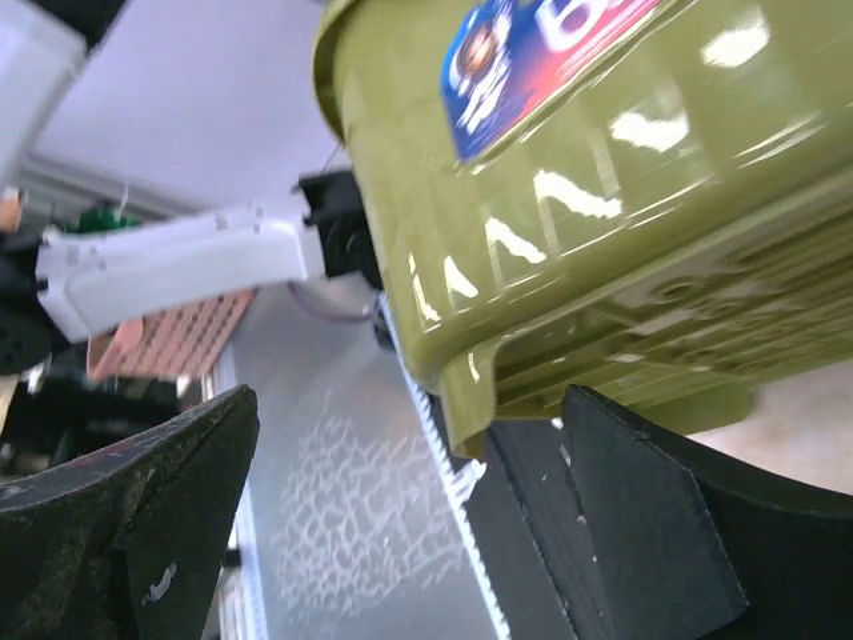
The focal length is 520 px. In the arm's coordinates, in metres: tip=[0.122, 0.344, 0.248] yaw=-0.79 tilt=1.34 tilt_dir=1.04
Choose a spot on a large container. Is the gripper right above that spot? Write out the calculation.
Large container: at (641, 239)
Where the gripper would land: (710, 457)
Offset right in the image ≈ 0.067 m (measured parallel to the ground, though from here the point appears left of the landing spot)
Offset up in the image ≈ 0.026 m
Image right, in the arm's axes = (cos(yaw), sin(yaw)) = (cos(-0.79), sin(-0.79)) = (0.704, -0.710)
Image up, in the arm's axes = (-sin(yaw), cos(yaw)) = (0.710, 0.704)
Move = offset right * image right + offset up * image up = 0.067 * (0.704, -0.710) + 0.026 * (0.710, 0.704) = (0.066, -0.029) m
New position = tip + move = (0.122, 0.344) + (0.066, -0.029) = (0.188, 0.315) m
Length of the move = sqrt(0.066^2 + (-0.029)^2) = 0.072 m
Lined up (within 0.02 m)? 0.072 >= 0.02, so no
